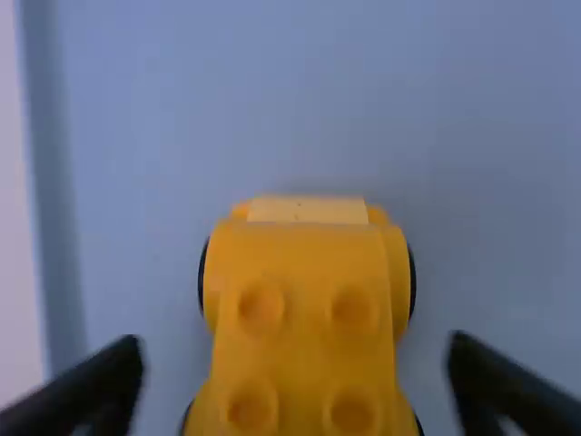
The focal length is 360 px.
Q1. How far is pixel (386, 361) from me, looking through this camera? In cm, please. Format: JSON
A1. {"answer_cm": 7.6}

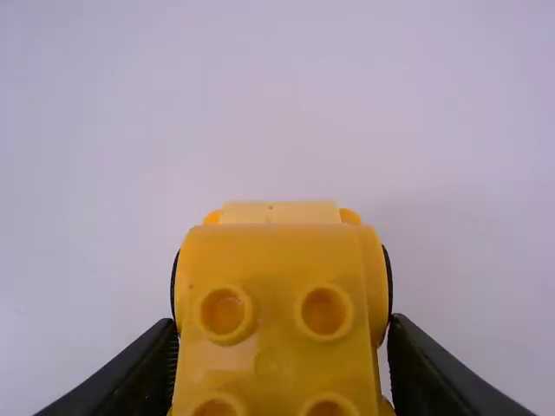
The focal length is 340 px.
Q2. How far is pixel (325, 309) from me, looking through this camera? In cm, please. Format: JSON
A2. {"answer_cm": 6.7}

